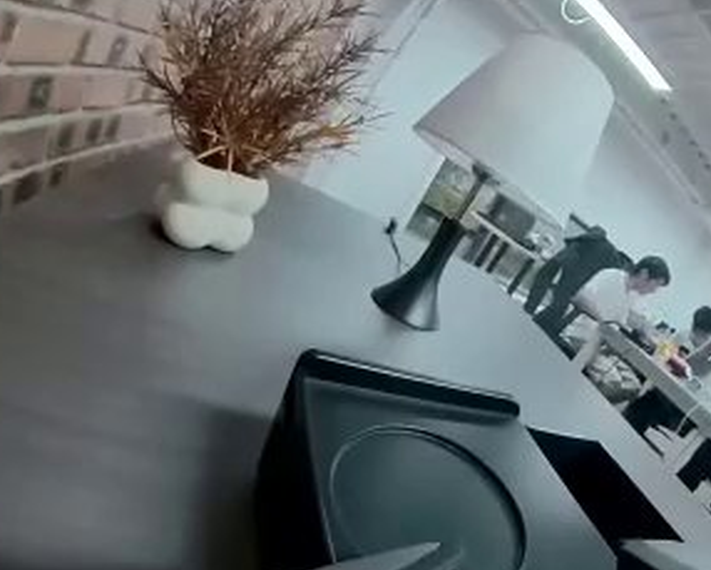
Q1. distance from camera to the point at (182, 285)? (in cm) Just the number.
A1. 34.2

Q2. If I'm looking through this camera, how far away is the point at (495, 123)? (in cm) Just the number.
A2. 34.4

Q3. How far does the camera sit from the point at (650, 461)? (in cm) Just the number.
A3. 39.0

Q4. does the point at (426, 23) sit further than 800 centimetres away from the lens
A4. No

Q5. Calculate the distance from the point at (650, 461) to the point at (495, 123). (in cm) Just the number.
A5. 51.2

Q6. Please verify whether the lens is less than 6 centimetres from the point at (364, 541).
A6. No

